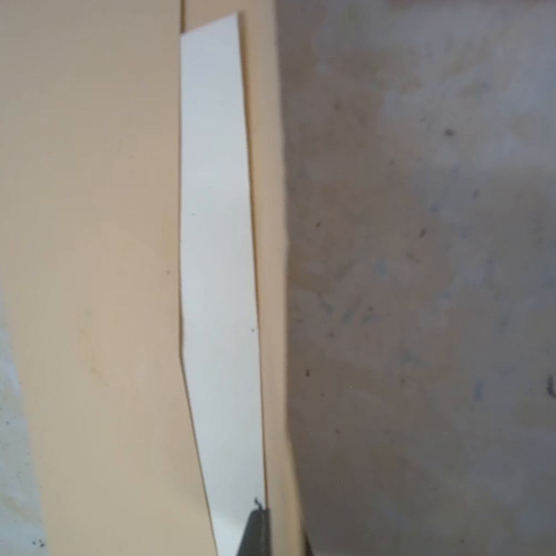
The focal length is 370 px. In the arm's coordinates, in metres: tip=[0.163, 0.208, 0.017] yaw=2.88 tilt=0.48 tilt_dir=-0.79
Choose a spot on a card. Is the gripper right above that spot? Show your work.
Card: at (219, 242)
Going straight down, the gripper lands at: (289, 497)
Offset right in the picture ≈ -0.020 m
Offset up in the picture ≈ 0.065 m
Picture right, in the arm's axes = (cos(yaw), sin(yaw)) = (cos(2.88), sin(2.88)) = (-0.966, 0.259)
Picture up, in the arm's axes = (-sin(yaw), cos(yaw)) = (-0.259, -0.966)
Move = offset right * picture right + offset up * picture up = -0.020 * (-0.966, 0.259) + 0.065 * (-0.259, -0.966) = (0.002, -0.068) m
Goal = tip + move = (0.163, 0.208) + (0.002, -0.068) = (0.165, 0.140) m
Length of the move = sqrt(0.002^2 + (-0.068)^2) = 0.068 m
Lined up (within 0.02 m)? 0.068 >= 0.02, so no
